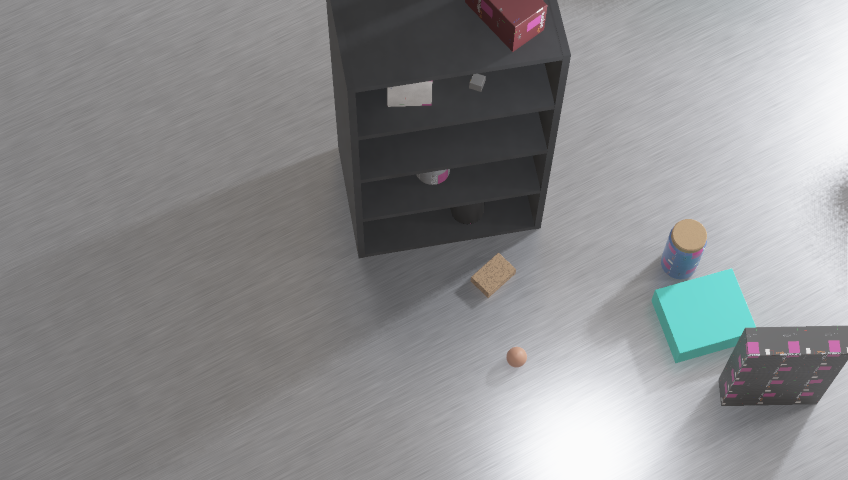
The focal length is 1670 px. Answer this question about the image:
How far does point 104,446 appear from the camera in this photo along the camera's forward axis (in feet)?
10.293

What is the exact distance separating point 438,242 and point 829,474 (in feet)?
2.853

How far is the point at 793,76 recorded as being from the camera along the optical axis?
136.88 inches

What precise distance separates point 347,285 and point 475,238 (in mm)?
272

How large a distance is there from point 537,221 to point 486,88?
1.617 feet

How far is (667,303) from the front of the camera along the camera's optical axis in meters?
3.205

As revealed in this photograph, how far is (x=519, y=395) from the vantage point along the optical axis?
3186mm

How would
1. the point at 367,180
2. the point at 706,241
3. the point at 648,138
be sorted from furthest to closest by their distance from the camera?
the point at 648,138 → the point at 706,241 → the point at 367,180

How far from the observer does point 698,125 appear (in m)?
3.428

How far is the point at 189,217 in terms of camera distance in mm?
3332

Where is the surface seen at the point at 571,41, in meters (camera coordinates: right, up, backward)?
(0.310, 0.418, -3.507)

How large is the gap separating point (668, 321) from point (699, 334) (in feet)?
0.208

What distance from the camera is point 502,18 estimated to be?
2.659 m

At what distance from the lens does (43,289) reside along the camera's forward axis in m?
3.266

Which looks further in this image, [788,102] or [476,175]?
[788,102]

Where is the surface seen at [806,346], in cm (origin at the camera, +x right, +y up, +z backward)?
(67.4, -18.8, -293.5)

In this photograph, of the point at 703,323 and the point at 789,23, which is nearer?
the point at 703,323

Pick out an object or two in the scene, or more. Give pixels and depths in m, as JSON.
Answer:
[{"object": "ball", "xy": [516, 357], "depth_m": 3.176}, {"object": "box", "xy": [783, 365], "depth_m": 2.976}]
